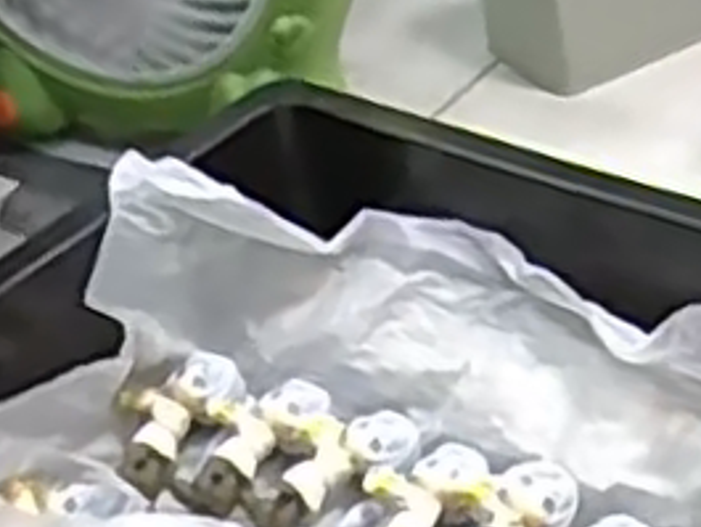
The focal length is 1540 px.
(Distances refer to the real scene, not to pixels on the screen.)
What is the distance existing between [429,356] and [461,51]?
28.6 centimetres

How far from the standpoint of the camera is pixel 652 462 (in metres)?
0.501

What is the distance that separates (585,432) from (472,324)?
0.219 feet

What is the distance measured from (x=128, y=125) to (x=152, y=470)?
0.899 ft

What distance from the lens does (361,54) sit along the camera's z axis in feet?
2.612

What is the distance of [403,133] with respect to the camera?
2.015 feet

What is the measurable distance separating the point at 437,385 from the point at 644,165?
0.197 meters

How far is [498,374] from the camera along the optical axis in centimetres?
54.3

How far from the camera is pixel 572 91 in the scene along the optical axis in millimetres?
747

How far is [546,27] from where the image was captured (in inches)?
28.86

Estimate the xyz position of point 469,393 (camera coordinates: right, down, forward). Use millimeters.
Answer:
(42, 46, 544)

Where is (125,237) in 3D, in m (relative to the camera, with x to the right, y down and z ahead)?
(-0.077, -0.009, 0.562)

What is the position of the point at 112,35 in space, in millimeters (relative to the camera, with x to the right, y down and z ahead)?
(-104, -102, 725)

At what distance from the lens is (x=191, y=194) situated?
56.7cm

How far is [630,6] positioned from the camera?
0.740 metres

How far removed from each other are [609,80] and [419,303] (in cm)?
23.3

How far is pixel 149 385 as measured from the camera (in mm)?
582

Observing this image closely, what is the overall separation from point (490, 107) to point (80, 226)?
0.832 feet
